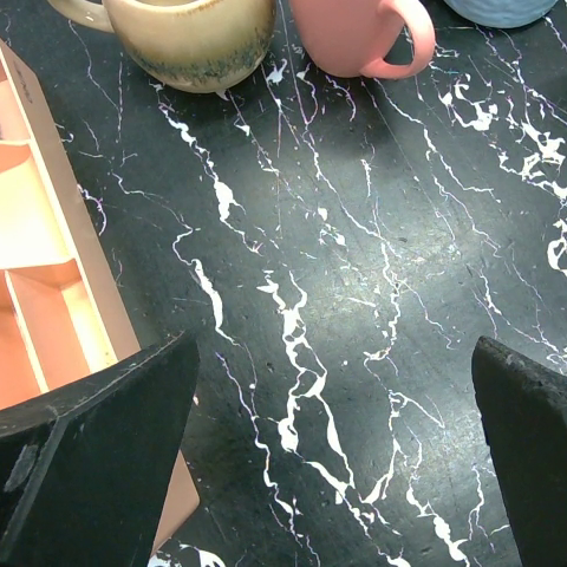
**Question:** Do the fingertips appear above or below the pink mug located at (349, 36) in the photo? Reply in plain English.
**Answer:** In the photo, the fingertips are below the pink mug located at (349, 36).

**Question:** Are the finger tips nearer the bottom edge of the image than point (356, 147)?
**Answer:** Yes.

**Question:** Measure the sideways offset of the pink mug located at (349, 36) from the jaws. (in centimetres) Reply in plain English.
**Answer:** Roughly 0.6 centimeters right for the pink mug located at (349, 36).

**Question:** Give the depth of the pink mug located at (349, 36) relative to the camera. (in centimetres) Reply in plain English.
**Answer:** Somewhere near 27.6 centimeters.

